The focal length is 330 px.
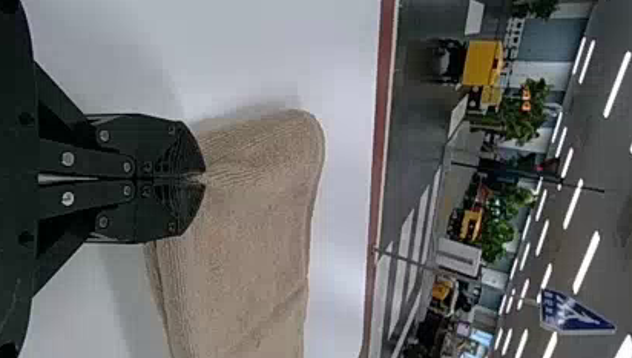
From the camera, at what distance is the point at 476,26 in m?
6.738

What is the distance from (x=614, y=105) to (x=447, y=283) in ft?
17.652

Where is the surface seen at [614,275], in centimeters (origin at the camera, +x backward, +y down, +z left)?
(-457.9, 134.6, -415.0)

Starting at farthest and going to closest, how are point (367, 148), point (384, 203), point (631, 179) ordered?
1. point (631, 179)
2. point (384, 203)
3. point (367, 148)

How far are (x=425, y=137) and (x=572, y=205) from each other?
5347mm

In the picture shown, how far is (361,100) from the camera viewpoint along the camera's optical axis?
1.524ft

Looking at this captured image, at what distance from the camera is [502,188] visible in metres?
13.214

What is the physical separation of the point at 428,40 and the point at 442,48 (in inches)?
32.44

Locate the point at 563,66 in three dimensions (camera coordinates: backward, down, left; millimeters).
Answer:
(-12747, -4352, -9614)

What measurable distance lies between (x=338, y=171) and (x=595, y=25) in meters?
13.843

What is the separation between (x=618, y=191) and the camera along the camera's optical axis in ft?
16.989

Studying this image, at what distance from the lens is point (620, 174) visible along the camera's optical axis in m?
5.318

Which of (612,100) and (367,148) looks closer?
(367,148)

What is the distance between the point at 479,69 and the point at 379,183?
2.164 m

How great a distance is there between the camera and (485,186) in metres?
13.335

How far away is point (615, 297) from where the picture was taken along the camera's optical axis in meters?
4.389

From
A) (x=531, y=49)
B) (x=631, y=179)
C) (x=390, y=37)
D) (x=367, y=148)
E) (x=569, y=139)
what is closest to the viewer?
(x=367, y=148)

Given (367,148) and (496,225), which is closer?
(367,148)

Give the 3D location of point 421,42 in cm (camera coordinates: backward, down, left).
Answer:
(-361.9, -149.7, -115.0)

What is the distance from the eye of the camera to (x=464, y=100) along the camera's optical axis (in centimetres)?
745.8

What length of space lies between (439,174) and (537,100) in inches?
177.46

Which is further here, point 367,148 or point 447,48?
point 447,48

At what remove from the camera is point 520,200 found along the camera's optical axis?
40.985 feet
